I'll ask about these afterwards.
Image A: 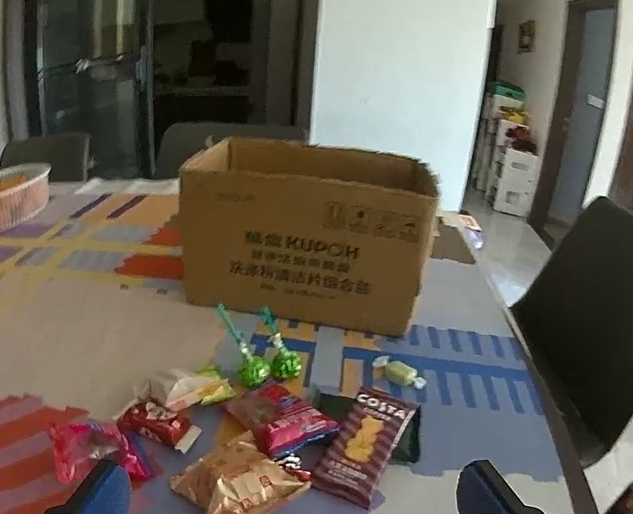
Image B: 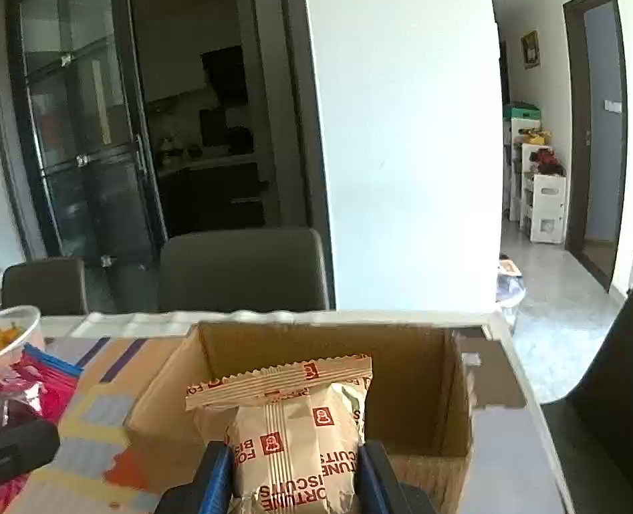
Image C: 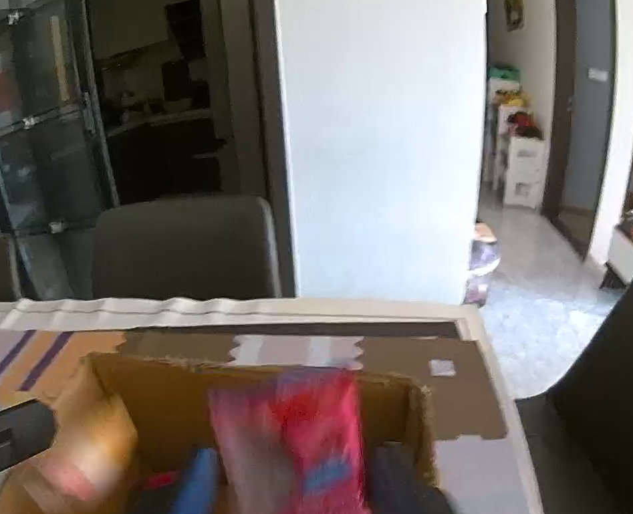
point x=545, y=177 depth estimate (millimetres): 3020
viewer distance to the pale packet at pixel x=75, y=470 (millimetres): 218
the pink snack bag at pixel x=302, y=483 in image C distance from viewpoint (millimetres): 96
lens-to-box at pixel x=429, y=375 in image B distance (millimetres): 340
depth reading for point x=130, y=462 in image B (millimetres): 390
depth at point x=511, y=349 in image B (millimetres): 549
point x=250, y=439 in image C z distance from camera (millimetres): 106
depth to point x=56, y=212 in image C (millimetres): 1586
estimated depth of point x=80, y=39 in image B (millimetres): 1441
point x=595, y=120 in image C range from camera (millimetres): 2625
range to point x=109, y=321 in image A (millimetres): 386
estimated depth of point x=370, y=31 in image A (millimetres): 1321
